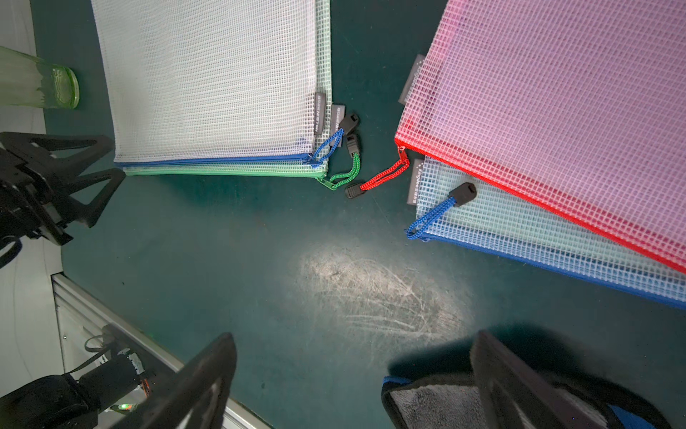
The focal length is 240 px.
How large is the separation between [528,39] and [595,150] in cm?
8.1

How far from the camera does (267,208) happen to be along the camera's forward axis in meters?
0.28

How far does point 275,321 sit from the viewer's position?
0.969 feet

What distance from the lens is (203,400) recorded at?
7.9 centimetres

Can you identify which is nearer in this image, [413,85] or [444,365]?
[413,85]

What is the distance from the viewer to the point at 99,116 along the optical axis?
0.38 metres

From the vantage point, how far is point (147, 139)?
337 mm

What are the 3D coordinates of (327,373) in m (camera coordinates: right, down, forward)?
(-0.018, 0.171, 0.275)

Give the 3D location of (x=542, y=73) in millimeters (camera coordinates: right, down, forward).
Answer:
(133, -87, 160)

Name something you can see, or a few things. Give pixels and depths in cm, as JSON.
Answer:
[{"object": "pink red-zip bag", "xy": [557, 111], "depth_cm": 16.0}]

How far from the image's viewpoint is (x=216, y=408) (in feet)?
0.28

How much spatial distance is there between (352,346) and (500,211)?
189mm

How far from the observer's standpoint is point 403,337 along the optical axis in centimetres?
23.3

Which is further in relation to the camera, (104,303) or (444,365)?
(104,303)

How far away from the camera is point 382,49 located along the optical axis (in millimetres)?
202

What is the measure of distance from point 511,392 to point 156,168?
1.368ft

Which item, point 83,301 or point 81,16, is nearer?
point 81,16

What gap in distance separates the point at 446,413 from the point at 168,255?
1.301 feet
